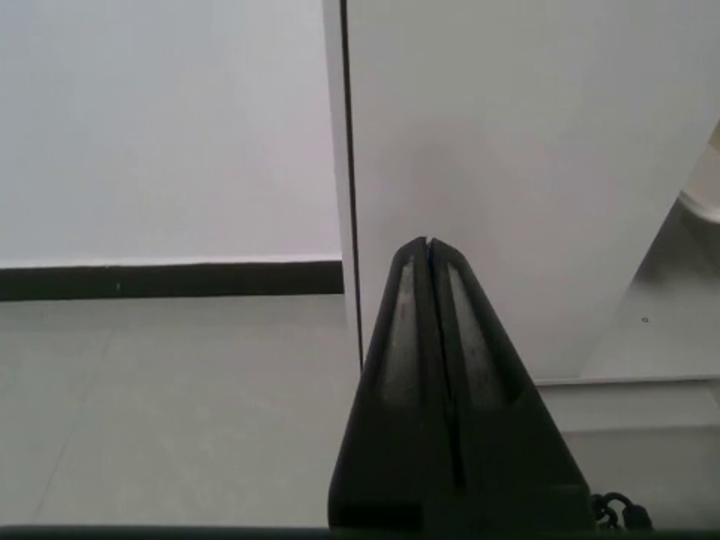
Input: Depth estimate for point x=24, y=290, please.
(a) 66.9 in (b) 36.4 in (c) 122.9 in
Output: (b)
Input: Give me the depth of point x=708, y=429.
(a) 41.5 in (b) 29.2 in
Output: (b)
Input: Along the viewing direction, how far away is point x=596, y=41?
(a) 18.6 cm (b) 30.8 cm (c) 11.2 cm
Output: (b)
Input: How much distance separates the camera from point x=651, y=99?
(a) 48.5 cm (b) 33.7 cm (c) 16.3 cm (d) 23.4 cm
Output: (b)
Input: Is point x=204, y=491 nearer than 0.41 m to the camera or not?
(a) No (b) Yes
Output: (a)
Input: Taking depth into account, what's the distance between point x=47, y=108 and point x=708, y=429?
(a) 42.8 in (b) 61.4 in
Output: (a)
